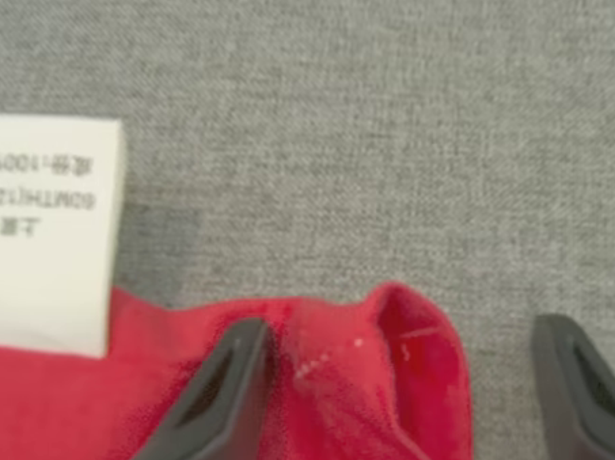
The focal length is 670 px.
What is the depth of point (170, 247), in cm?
11.1
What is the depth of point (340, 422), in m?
0.092
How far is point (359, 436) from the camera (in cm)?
9.1
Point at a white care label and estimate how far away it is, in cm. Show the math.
Position in the image: (29, 167)
Opposite edges: (9, 346), (30, 116)
Apparent size = √((30 − 9)² + (346 − 116)²) = 231 px
Actual size ≈ 3.2 cm
Distance = focal length × actual size / apparent size = 670 × 3.2 / 231 = 9.3 cm
